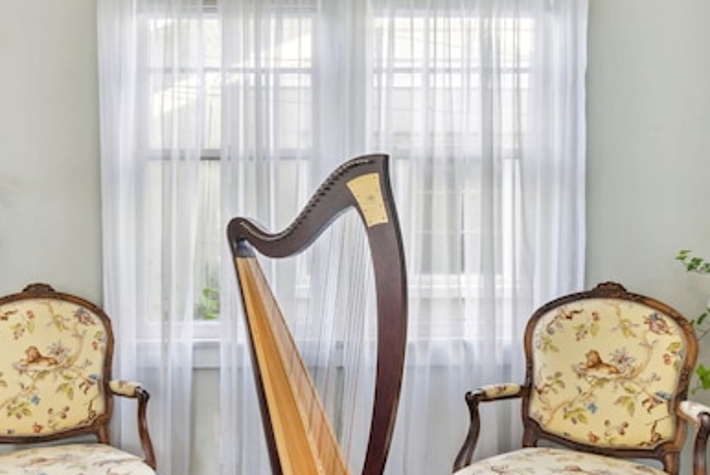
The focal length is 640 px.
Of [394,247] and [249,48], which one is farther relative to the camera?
[249,48]

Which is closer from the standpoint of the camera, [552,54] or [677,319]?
[677,319]

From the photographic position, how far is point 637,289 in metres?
2.75

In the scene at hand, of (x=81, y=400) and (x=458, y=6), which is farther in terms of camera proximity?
(x=458, y=6)

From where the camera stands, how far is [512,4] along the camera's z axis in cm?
264

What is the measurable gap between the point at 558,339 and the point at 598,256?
0.60 m

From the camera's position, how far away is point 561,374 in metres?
2.26

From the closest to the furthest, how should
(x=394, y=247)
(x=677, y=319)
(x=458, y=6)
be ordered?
(x=394, y=247)
(x=677, y=319)
(x=458, y=6)

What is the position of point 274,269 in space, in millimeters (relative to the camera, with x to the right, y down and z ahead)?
(-300, 123, 2357)

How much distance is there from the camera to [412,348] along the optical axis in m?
2.55

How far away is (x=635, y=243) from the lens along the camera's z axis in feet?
9.03

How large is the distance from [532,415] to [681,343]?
1.77 ft

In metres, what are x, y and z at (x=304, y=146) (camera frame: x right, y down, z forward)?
(-0.20, -0.36, 2.57)

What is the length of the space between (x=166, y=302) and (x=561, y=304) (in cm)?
151

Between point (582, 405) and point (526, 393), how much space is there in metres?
0.18

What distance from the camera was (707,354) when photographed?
2.76m

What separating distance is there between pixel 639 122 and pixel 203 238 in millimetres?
1860

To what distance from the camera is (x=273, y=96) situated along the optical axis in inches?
100

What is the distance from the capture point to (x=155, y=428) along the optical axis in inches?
96.7

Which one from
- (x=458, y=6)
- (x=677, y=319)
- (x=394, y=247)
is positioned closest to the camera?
(x=394, y=247)

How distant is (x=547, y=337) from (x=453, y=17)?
1.29m

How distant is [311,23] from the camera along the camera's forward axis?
8.52 feet

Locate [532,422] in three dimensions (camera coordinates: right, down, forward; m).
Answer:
(0.63, 0.66, 2.27)
